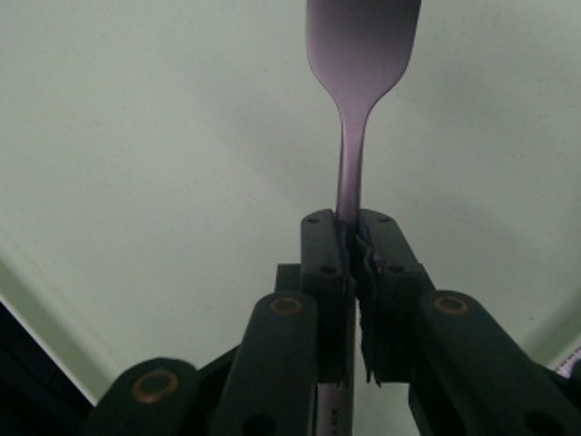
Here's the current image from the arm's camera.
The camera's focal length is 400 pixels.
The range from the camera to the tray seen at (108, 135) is 19.2 cm.
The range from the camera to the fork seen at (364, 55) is 8.7 cm.
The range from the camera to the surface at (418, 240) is 15.8 cm.
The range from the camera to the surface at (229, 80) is 17.6 cm.
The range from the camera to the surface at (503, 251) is 15.1 cm.
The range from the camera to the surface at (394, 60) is 8.7 cm.
